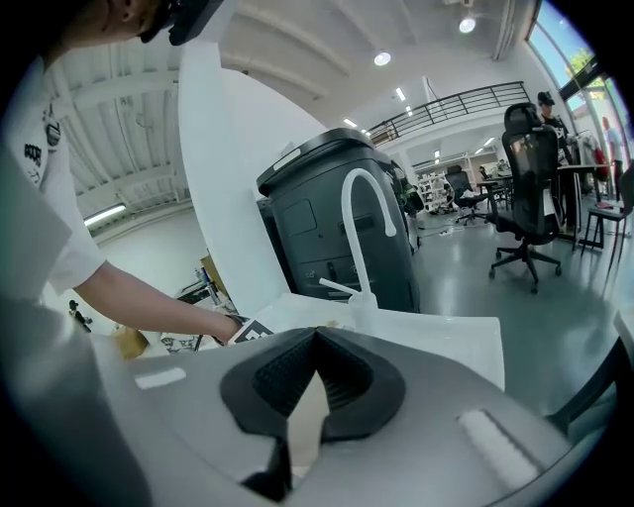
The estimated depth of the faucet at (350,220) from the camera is 22 cm.
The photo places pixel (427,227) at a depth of 250 cm.
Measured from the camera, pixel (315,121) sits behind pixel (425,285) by 108 cm.
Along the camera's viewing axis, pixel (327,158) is 45 cm out.
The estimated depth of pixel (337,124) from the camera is 420 cm.
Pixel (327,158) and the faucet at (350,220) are 35 cm apart.
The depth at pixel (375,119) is 391 cm.
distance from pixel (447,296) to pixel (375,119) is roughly 584 cm
